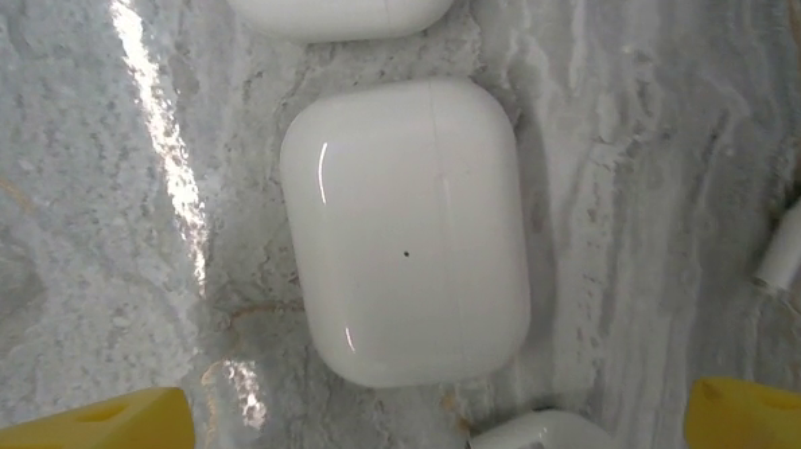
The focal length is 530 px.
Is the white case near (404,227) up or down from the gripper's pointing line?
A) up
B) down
A)

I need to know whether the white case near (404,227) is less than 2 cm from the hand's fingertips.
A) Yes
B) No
B)

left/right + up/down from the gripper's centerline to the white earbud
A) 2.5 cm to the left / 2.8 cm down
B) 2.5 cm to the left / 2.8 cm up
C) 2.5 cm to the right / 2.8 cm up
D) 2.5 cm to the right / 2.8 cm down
D)

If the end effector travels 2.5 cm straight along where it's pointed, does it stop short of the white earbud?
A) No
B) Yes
A)

